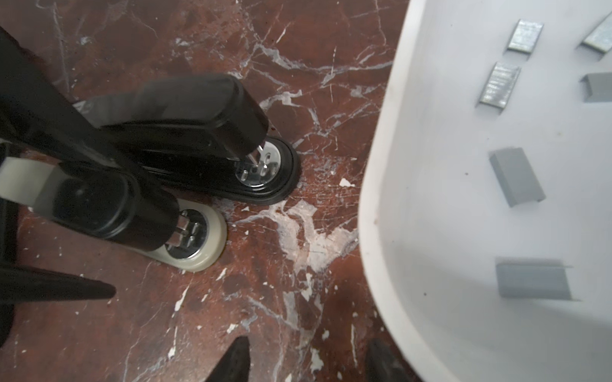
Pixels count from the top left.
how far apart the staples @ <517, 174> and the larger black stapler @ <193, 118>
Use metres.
Approximately 0.151 m.
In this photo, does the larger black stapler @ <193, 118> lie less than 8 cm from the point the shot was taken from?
Nope.
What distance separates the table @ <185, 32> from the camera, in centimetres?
Approximately 22.5 cm.
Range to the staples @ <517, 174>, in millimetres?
Approximately 127 mm.
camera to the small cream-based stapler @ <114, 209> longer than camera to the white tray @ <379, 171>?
Yep.
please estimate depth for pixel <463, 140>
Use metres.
Approximately 0.141 m.
